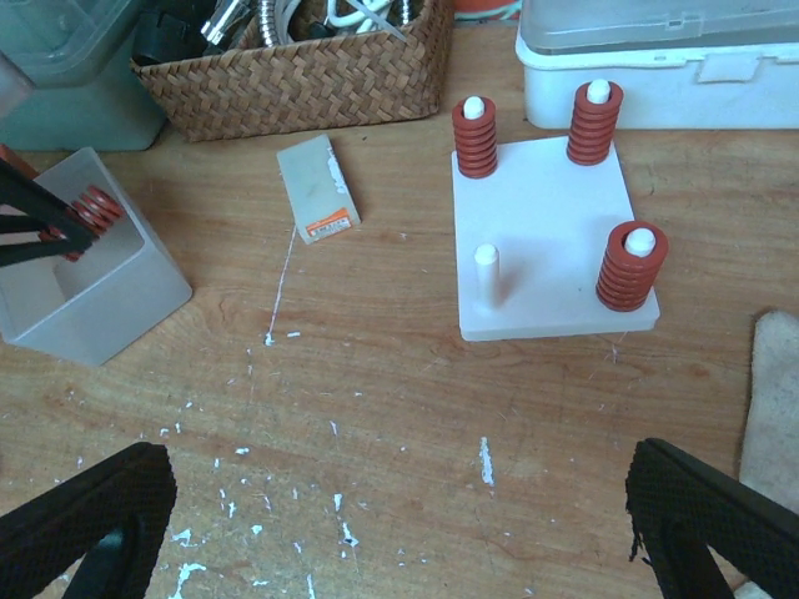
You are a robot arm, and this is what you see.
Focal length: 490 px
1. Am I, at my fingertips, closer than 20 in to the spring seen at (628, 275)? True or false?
True
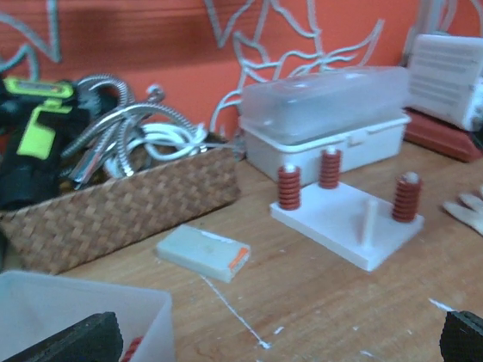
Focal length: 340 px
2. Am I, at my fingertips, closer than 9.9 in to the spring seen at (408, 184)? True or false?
False
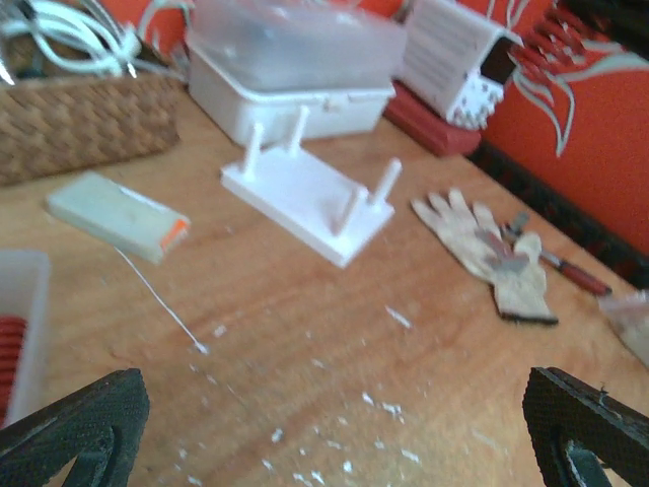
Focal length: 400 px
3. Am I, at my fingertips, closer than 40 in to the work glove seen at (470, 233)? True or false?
True
